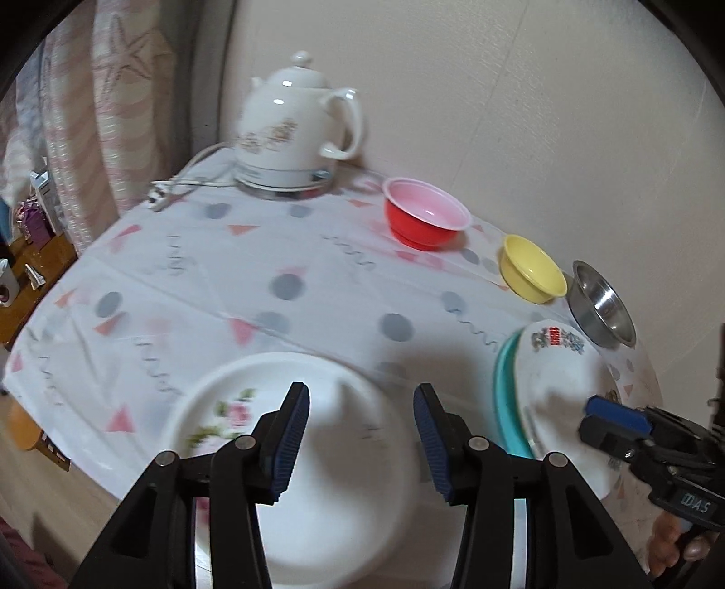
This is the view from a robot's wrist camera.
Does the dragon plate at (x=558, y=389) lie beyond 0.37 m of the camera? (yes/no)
No
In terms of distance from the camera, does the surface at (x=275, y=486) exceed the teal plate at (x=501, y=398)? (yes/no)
No
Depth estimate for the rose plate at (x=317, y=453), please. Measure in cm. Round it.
17 cm
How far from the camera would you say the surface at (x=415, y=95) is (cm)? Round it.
32 cm
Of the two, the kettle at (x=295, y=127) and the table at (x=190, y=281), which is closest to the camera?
The table
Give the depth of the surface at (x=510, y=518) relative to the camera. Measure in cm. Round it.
5 cm
